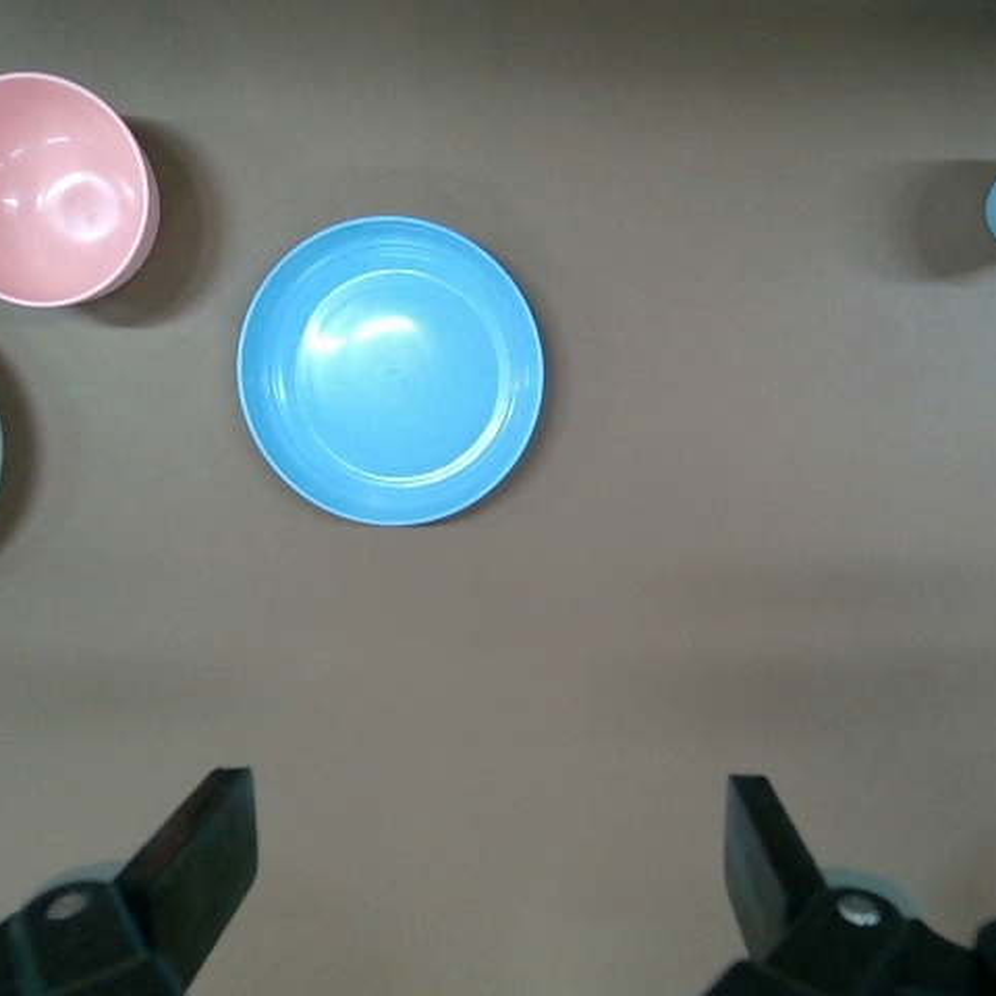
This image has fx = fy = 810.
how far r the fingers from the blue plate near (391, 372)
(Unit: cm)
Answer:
41.6 cm
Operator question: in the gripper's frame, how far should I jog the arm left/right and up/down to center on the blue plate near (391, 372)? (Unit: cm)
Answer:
left by 9.3 cm / up by 10.2 cm
